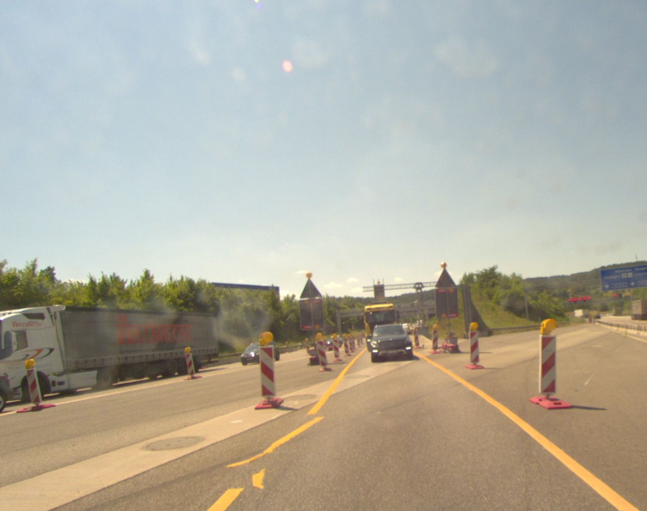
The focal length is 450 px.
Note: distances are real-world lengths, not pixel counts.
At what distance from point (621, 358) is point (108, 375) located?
24179 millimetres

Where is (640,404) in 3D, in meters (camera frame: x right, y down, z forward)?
(6.21, 2.84, 7.51)

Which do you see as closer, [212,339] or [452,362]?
[452,362]

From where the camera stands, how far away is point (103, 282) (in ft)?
187

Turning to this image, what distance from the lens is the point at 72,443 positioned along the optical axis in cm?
874

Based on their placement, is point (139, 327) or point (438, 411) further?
point (139, 327)

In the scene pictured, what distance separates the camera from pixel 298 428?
24.9 ft

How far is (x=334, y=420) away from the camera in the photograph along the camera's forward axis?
802 cm

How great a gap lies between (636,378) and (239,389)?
40.0 ft

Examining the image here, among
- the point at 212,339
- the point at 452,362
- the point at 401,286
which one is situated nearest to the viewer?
the point at 452,362

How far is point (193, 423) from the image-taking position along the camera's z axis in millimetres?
9190

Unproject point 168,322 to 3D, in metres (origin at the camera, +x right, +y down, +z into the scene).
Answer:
(-9.03, 4.27, 29.84)

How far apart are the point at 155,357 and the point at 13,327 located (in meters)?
8.41

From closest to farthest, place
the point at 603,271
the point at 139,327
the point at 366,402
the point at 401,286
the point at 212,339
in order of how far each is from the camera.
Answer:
the point at 366,402, the point at 139,327, the point at 212,339, the point at 401,286, the point at 603,271

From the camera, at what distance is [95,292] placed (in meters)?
56.4

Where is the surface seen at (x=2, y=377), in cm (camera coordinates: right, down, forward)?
(-977, 397, 1607)

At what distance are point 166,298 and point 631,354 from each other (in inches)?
2301

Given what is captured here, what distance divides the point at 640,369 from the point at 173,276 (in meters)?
68.9

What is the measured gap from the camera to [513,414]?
739 centimetres

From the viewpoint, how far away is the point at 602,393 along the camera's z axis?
29.6 ft

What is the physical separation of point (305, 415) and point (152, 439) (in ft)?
8.64

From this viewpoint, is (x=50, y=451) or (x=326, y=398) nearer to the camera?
(x=50, y=451)

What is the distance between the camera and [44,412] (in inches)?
594
